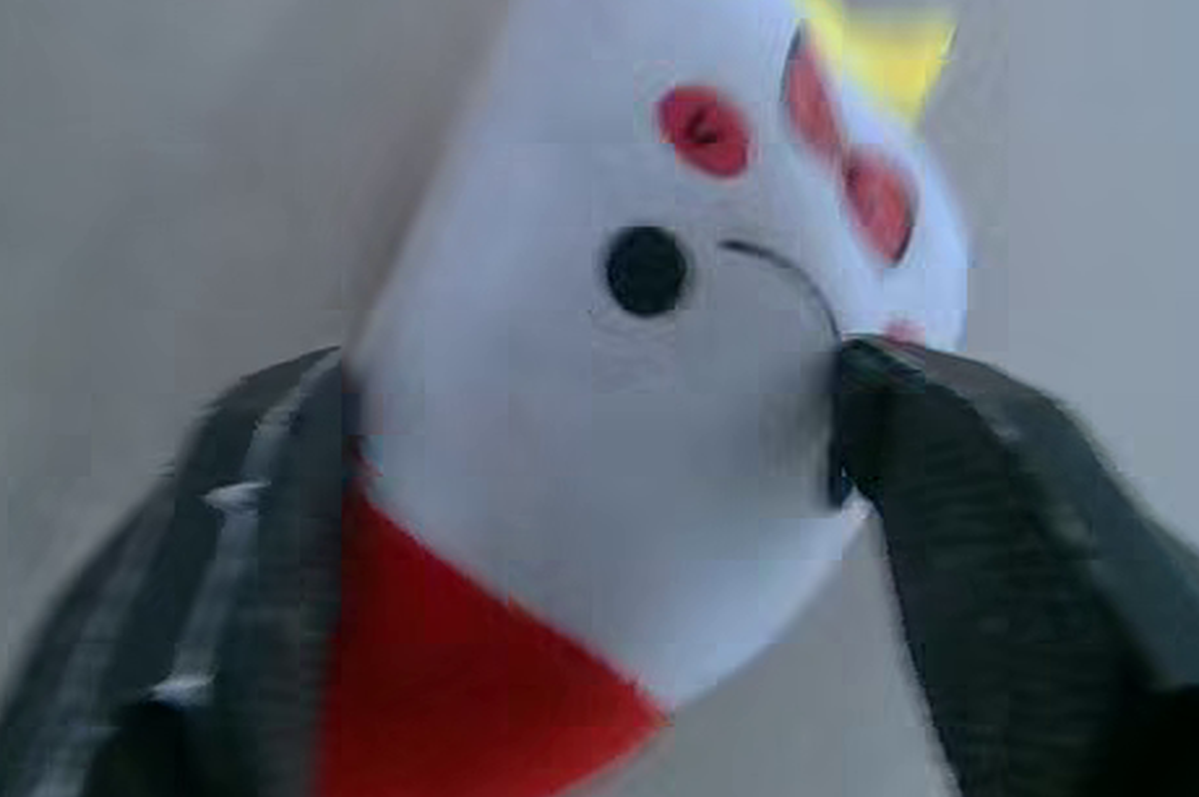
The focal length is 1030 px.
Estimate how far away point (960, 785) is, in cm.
7.6
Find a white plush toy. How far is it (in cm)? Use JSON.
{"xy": [692, 191], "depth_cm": 10.2}
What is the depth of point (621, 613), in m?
0.098
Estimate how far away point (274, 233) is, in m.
0.123
